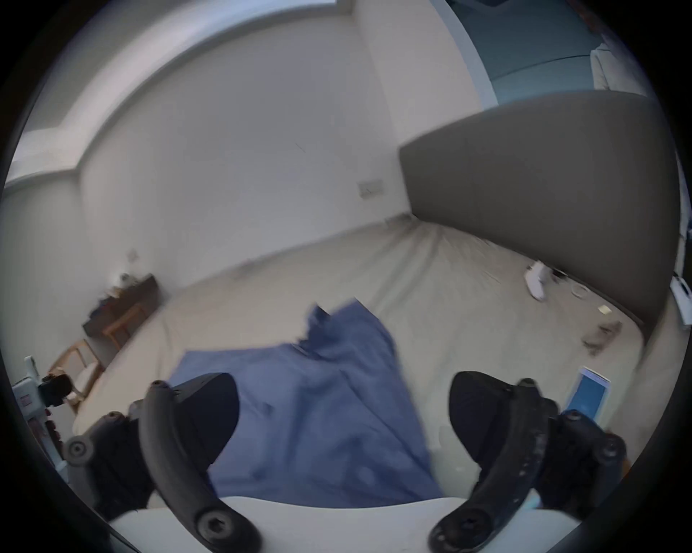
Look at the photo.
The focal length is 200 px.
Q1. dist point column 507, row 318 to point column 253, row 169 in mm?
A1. It's about 1555 millimetres.

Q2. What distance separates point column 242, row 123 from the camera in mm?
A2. Roughly 1055 millimetres from the viewpoint.

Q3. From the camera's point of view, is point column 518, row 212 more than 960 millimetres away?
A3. no

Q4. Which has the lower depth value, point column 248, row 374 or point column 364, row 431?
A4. Going with point column 364, row 431.

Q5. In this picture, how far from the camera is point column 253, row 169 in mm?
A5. Roughly 1203 millimetres from the viewpoint.

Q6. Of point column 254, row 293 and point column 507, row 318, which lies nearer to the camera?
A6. The nearer one is point column 507, row 318.

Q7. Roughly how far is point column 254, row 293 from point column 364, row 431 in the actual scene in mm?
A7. roughly 821 millimetres

